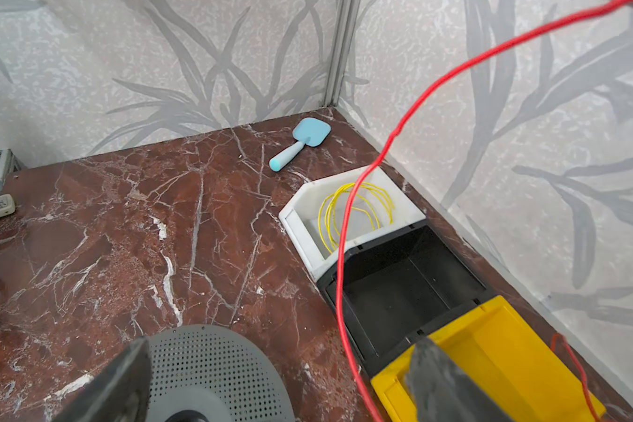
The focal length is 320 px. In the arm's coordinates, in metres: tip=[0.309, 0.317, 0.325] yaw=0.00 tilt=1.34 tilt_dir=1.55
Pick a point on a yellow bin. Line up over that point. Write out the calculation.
Yellow bin: pixel (490, 341)
Where the gripper would land: below the image
Offset right in the image ≈ 0.292 m
Offset up in the image ≈ 0.129 m
Image right, in the arm's axes = (cos(yaw), sin(yaw)) = (cos(0.00), sin(0.00)) = (1.000, 0.000)
Image up, in the arm's axes = (-sin(yaw), cos(yaw)) = (0.000, 1.000)
Move = offset right × image right + offset up × image up = 0.292 × (1.000, 0.000) + 0.129 × (0.000, 1.000) = (0.292, 0.129) m
Goal = tip + move = (0.309, 0.317) + (0.292, 0.129) = (0.601, 0.446) m
Distance to move = √(0.292² + 0.129²) = 0.319 m
Already lined up (within 0.02 m)? 0.319 ≥ 0.02, so no
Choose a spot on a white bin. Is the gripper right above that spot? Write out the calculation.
White bin: pixel (299, 215)
Where the gripper would land: below the image
Offset right in the image ≈ 0.064 m
Offset up in the image ≈ 0.313 m
Image right, in the arm's axes = (cos(yaw), sin(yaw)) = (cos(0.00), sin(0.00)) = (1.000, 0.000)
Image up, in the arm's axes = (-sin(yaw), cos(yaw)) = (0.000, 1.000)
Move = offset right × image right + offset up × image up = 0.064 × (1.000, 0.000) + 0.313 × (0.000, 1.000) = (0.064, 0.313) m
Goal = tip + move = (0.309, 0.317) + (0.064, 0.313) = (0.373, 0.630) m
Distance to move = √(0.064² + 0.313²) = 0.319 m
Lined up (within 0.02 m)? 0.319 ≥ 0.02, so no
